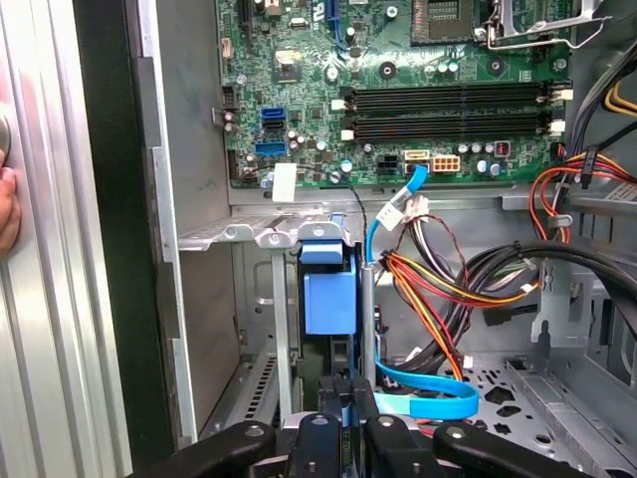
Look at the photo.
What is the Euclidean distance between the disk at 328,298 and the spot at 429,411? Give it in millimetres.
I'd say 60 millimetres.
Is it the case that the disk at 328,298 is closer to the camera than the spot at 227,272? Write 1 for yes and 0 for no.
1
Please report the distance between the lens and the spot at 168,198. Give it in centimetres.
Close to 15.2 centimetres.
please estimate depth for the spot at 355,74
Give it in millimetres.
281 millimetres or so.
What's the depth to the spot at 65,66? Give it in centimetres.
About 30.9 centimetres from the camera.
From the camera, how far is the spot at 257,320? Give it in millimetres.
Depth: 333 millimetres.
